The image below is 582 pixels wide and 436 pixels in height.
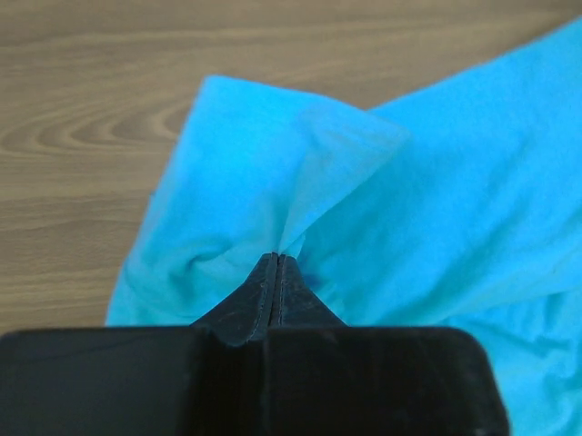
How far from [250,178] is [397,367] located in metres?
0.20

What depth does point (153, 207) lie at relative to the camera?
224mm

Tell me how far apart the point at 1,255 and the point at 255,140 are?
19.5 centimetres

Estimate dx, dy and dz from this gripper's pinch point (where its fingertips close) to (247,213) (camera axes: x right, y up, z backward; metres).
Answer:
(-0.022, 0.023, -0.070)

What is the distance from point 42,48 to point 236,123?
0.451 ft

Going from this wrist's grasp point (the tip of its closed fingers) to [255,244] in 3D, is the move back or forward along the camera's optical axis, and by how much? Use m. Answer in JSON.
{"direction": "forward", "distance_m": 0.063}

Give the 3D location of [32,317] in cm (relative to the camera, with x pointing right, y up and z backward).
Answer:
(-18.2, -6.6, -24.6)

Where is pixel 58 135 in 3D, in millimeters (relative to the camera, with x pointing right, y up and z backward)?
(-155, 58, -232)

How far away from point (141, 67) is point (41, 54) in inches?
2.64

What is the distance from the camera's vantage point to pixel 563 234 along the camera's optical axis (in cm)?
20.2

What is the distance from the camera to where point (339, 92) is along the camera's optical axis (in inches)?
8.58

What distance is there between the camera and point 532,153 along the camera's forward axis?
207mm

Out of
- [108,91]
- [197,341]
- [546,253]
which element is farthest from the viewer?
[108,91]

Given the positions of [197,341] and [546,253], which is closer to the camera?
[197,341]

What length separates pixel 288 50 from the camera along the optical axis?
21.7 cm

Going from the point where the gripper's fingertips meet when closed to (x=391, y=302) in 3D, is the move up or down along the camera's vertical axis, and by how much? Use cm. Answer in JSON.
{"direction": "down", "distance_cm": 3.2}

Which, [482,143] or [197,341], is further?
[482,143]

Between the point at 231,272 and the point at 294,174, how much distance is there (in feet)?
0.23

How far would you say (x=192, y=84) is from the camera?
0.732ft

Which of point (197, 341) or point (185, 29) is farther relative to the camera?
point (185, 29)

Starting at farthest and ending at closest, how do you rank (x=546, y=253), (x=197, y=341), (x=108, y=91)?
(x=108, y=91), (x=546, y=253), (x=197, y=341)

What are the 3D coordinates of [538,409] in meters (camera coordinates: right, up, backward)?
(0.156, -0.118, -0.224)

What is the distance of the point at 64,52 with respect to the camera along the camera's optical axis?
226mm

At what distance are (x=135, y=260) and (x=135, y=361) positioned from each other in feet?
0.69

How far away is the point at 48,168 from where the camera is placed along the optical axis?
0.769ft

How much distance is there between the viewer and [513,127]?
0.21m

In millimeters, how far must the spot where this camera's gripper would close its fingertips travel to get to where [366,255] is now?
86
